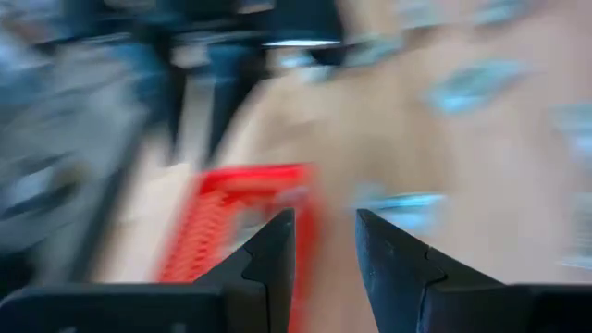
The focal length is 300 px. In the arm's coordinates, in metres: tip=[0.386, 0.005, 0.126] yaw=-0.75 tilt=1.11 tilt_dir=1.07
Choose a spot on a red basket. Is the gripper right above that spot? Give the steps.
Red basket: pixel (233, 189)
Going straight down, the gripper lands at: (398, 305)
Gap right in the image ≈ -0.116 m
Gap up in the image ≈ 0.104 m
Image right, in the arm's axes = (cos(yaw), sin(yaw)) = (cos(-0.75), sin(-0.75)) = (0.732, -0.682)
Image up, in the arm's axes = (-sin(yaw), cos(yaw)) = (0.682, 0.732)
Move = gap right × image right + gap up × image up = -0.116 × (0.732, -0.682) + 0.104 × (0.682, 0.732) = (-0.014, 0.155) m
Goal = tip + move = (0.386, 0.005) + (-0.014, 0.155) = (0.372, 0.160) m
Distance to move = √((-0.014)² + 0.155²) = 0.156 m
Lined up (within 0.02 m)? 0.156 ≥ 0.02, so no
